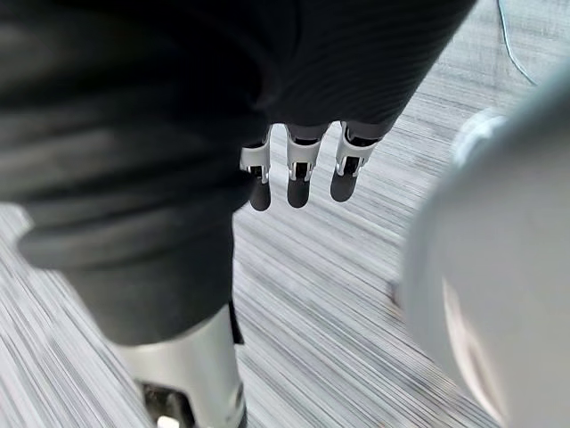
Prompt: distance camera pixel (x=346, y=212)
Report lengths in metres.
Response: ~0.578 m

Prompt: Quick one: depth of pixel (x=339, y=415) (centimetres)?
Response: ~53.1 cm

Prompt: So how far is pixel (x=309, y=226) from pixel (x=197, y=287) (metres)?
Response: ~0.562 m

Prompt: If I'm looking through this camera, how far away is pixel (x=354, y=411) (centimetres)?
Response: ~52.5 cm

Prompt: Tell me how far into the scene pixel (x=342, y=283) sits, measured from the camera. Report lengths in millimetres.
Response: ~571 mm

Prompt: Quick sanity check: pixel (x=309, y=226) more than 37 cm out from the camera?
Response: Yes

